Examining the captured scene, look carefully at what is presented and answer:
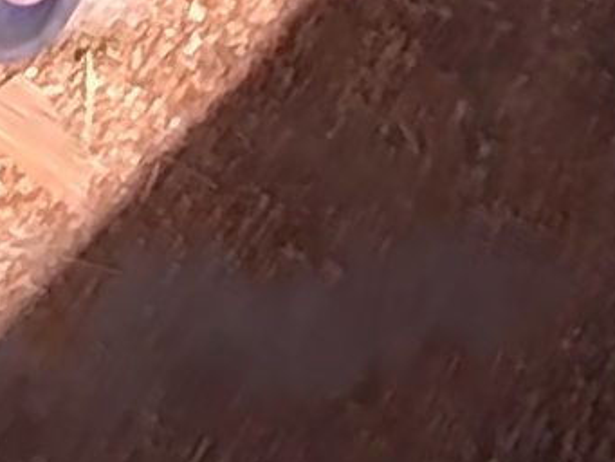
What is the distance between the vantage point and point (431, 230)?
0.564m

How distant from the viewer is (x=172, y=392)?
0.534 meters

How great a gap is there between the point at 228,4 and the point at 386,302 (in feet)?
0.534

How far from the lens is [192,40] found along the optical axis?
1.872 feet

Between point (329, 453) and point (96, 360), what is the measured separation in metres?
0.113

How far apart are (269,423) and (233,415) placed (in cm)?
1.6

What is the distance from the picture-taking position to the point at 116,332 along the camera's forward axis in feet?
1.768

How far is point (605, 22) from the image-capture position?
1.953 ft

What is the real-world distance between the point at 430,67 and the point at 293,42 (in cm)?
6.7

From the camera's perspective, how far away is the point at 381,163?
567 mm

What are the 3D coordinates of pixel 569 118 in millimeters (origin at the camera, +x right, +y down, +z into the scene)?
(125, -54, 580)

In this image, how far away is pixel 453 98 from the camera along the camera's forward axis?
57.6 cm

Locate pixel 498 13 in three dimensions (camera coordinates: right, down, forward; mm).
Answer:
(92, -106, 588)

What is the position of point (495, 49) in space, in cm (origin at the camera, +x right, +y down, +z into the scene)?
(9.0, -8.7, 58.3)

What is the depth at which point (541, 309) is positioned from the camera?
55.7 centimetres

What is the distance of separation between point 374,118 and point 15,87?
170mm

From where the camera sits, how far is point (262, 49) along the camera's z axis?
0.573m

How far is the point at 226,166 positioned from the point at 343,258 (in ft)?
0.229
